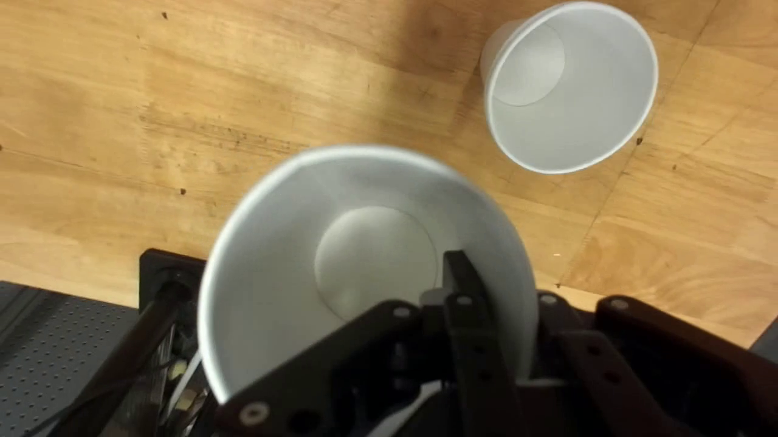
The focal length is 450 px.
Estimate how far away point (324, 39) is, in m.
0.336
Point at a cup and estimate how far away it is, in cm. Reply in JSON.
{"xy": [341, 229], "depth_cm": 20.8}
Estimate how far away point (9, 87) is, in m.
0.356
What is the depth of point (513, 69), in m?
0.331
